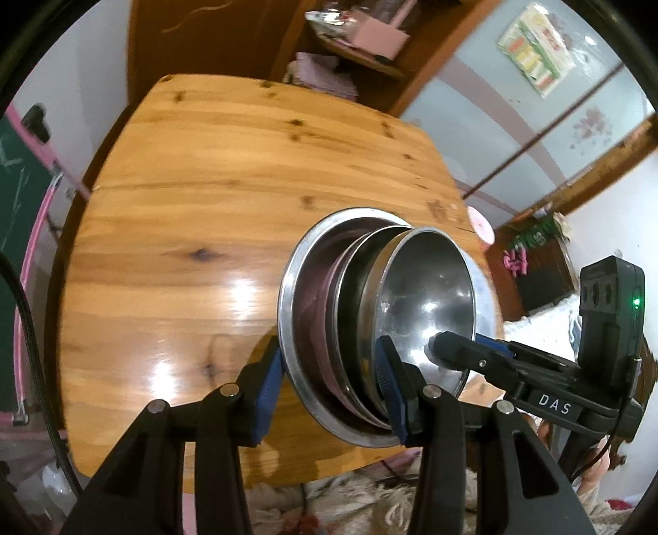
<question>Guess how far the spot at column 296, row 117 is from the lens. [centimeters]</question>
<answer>37.8 centimeters</answer>
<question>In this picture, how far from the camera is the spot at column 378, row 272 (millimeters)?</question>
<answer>111 millimeters</answer>
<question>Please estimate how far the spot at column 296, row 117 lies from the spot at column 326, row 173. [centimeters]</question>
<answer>14.2 centimeters</answer>
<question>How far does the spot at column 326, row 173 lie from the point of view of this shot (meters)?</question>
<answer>0.349 meters</answer>
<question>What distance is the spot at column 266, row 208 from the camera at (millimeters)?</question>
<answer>287 millimeters</answer>
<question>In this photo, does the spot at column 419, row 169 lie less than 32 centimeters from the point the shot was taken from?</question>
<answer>No</answer>
